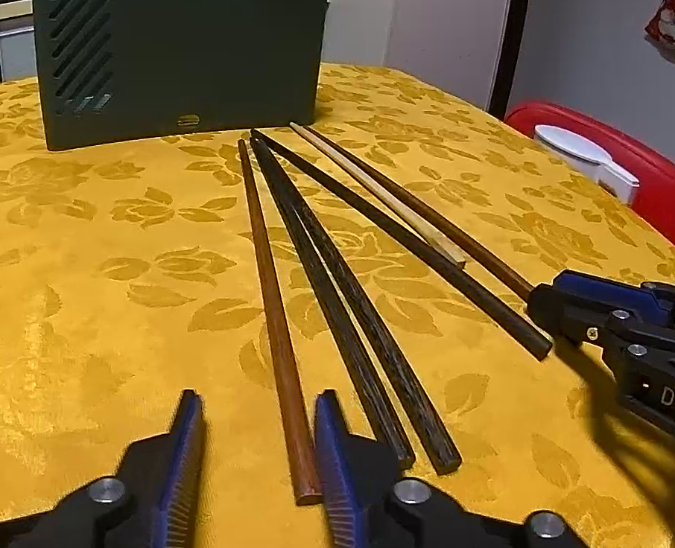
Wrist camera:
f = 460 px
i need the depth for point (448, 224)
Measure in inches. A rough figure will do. 10 in.
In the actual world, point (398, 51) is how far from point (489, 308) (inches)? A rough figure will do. 31 in.
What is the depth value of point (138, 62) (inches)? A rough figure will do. 10 in.
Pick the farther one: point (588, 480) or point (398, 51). Point (398, 51).
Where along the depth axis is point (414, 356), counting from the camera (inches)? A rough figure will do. 6 in.
